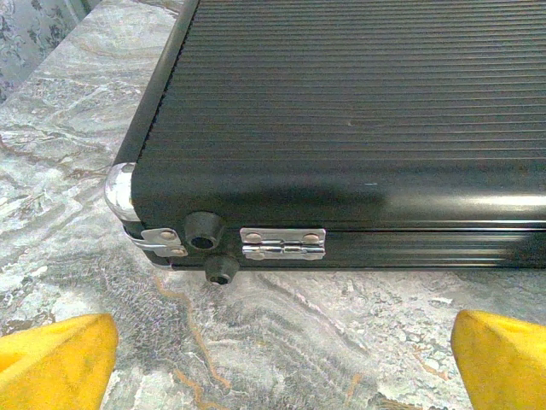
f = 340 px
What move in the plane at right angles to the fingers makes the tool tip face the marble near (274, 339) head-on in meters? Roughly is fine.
0.00 m to the left, then 0.04 m down
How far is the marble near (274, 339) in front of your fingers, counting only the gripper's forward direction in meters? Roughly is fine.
0.04 m
